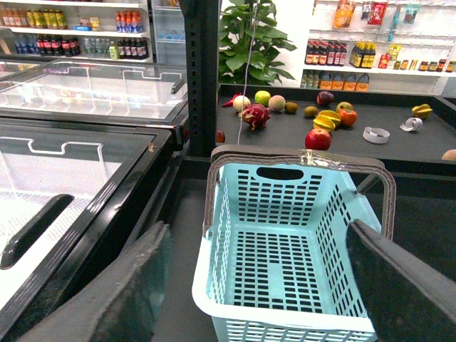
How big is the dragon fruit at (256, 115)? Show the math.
Real size ≈ 11.3 cm
Edges: (248, 106), (265, 125)
Size in the image = √((265 - 248)² + (125 - 106)²) = 25 px
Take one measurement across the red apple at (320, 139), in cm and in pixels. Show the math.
Real size ≈ 9.4 cm
Edges: (305, 139), (330, 139)
Size in the image = 330 - 305 = 25 px
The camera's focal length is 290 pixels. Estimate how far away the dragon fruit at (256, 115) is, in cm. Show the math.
Depth = focal length × real size / size in the image = 290 × 11.3 / 25 = 131.1 cm
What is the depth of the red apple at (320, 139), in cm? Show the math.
Depth = focal length × real size / size in the image = 290 × 9.4 / 25 = 109.0 cm
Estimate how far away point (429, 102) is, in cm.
153.4
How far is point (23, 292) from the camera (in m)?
0.384
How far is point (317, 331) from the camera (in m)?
0.358
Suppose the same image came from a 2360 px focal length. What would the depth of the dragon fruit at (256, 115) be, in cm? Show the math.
Depth = focal length × real size / size in the image = 2360 × 11.3 / 25 = 1066.7 cm
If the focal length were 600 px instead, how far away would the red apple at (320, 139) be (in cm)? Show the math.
Depth = focal length × real size / size in the image = 600 × 9.4 / 25 = 225.6 cm
